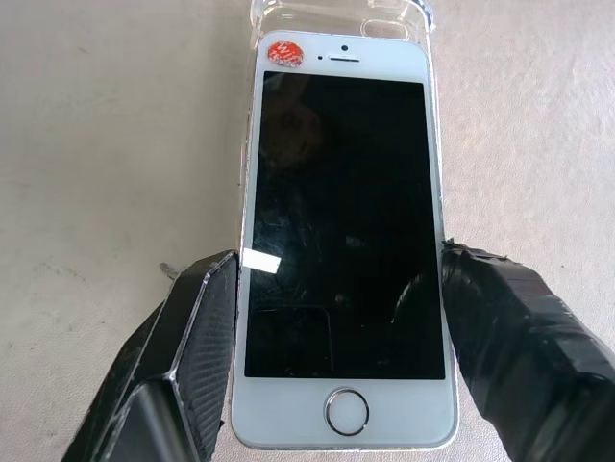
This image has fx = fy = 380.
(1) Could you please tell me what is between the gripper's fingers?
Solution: A white smartphone.
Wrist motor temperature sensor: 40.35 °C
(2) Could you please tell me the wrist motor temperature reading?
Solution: 40.35 °C
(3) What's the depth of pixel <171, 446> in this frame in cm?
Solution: 6.1 centimetres
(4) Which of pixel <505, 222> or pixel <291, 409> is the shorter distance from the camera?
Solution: pixel <291, 409>
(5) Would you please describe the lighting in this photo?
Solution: Fairly bright, with some reflections.
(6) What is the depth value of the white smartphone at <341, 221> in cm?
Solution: 10.2 centimetres
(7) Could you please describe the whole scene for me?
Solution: A white smartphone with a dark screen and a round home button lies on a pale surface, with a clear plastic case around or beneath it. A red sticker is near the phone's top left corner. Two black gripper fingers reach in from the bottom, one on each side of the phone.
